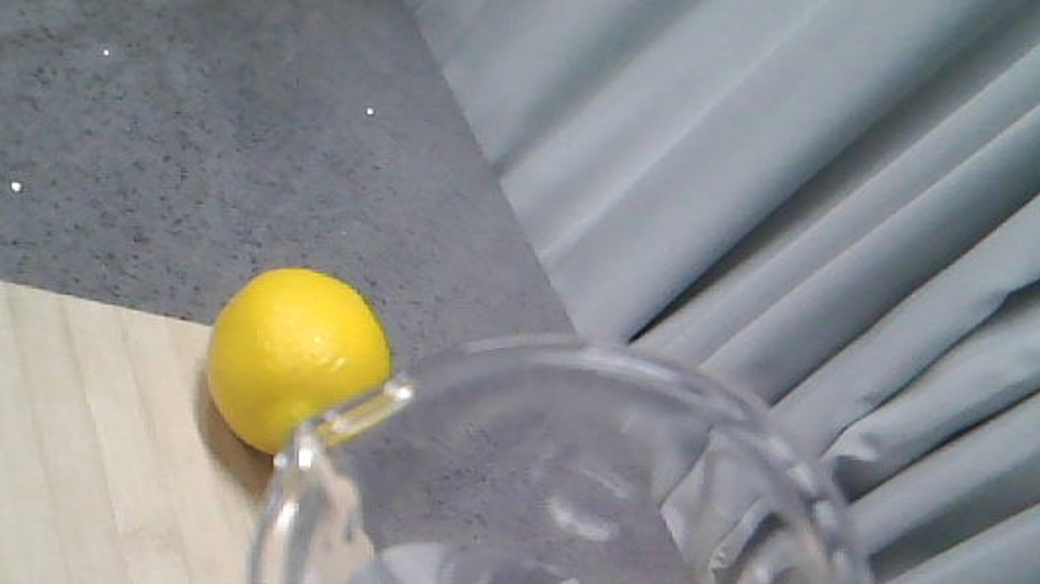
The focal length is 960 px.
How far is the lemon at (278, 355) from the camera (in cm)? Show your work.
Physical size ≈ 6.5 cm
Opposite edges: (212, 398), (364, 300)
Size in the image = √((364 − 212)² + (398 − 300)²) = 181 px
Depth = focal length × physical size ÷ size in the image = 960 × 6.5 ÷ 181 = 34.5 cm
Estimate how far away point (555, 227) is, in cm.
75.1
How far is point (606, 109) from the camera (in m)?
0.75
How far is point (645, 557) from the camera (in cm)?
12.1
